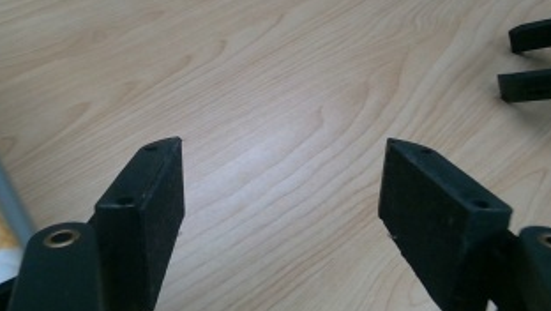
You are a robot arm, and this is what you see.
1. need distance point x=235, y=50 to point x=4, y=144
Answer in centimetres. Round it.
17 cm.
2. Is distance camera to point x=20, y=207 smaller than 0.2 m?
Yes.
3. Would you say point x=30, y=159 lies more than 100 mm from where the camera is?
Yes.
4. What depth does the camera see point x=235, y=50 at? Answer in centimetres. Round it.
30 cm.
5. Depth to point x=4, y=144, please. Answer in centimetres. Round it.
23 cm.
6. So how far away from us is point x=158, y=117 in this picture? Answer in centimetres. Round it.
25 cm.
